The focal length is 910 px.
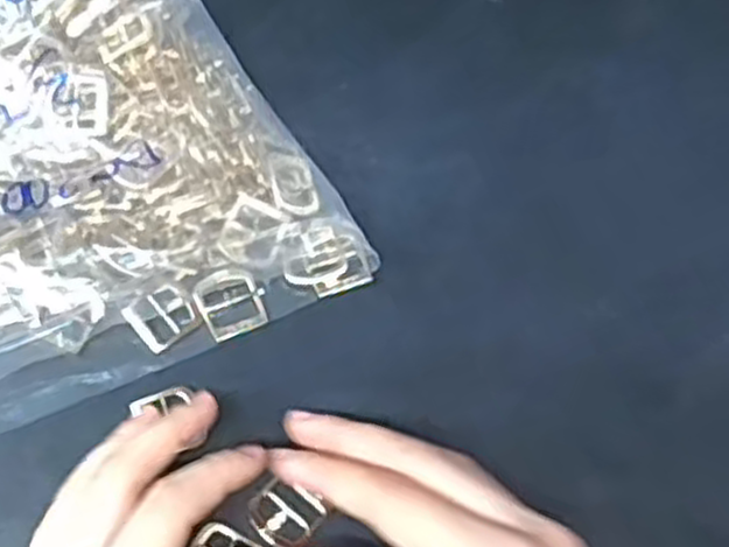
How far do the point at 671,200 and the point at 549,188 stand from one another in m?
0.049

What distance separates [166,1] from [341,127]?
100mm

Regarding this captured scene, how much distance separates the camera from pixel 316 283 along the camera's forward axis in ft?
1.257

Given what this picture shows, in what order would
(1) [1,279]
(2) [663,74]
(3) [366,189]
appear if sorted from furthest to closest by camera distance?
(2) [663,74] > (3) [366,189] > (1) [1,279]

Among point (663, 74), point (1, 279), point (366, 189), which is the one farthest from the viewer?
point (663, 74)

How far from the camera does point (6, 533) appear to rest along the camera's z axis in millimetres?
309

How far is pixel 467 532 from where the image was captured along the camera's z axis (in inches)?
11.34

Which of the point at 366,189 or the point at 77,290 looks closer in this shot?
the point at 77,290

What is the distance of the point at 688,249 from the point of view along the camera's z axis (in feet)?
1.417

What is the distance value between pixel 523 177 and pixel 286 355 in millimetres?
133

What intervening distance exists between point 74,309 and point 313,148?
0.415 ft

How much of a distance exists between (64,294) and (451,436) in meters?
0.162

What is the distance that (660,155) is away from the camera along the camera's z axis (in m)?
0.449

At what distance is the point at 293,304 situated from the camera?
38.0cm

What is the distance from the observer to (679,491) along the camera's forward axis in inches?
14.76

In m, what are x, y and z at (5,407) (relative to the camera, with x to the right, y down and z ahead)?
(-0.139, 0.052, 0.332)

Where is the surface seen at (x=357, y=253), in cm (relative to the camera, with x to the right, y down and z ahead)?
(-0.6, -0.8, 38.8)

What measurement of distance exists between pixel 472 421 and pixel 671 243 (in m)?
0.120

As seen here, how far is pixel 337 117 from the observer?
1.380 ft

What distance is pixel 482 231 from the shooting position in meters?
0.412

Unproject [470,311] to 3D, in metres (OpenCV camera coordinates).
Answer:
(0.038, 0.016, 0.396)
